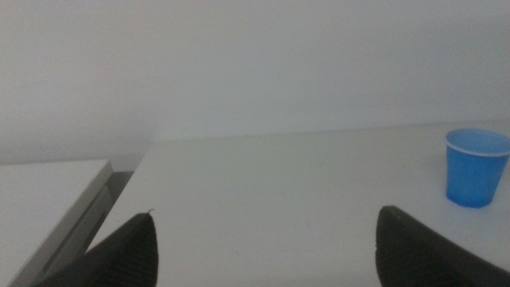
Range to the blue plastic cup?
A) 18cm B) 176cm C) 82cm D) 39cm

D

